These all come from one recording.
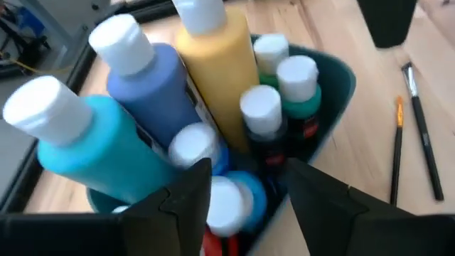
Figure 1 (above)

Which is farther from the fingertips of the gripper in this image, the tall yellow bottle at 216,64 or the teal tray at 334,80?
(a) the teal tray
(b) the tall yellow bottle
(a)
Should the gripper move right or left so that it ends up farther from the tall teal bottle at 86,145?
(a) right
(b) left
(a)
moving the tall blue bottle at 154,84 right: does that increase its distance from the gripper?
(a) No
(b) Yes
(a)
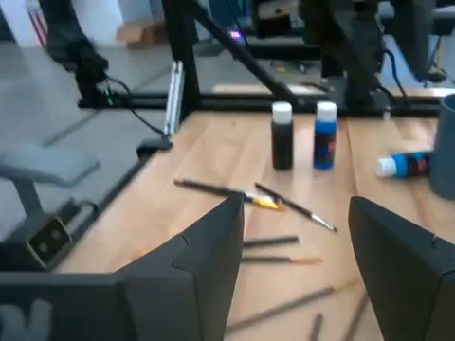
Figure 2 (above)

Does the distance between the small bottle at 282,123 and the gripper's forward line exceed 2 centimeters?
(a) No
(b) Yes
(b)
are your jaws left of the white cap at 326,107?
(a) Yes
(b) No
(a)
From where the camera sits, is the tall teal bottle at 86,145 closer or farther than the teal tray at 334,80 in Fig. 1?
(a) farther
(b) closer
(b)
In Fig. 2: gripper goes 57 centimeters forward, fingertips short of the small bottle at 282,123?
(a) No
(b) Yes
(a)
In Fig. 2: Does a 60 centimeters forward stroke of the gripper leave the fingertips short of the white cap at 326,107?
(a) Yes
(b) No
(b)
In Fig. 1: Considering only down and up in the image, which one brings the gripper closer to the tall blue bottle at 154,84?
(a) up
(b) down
(a)
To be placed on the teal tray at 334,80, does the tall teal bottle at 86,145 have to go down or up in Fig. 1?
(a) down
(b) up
(b)
